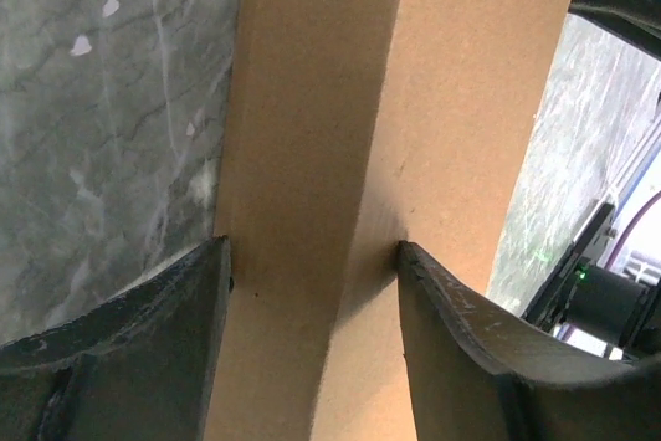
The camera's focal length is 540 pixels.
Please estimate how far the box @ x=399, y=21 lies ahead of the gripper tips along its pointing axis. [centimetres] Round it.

1

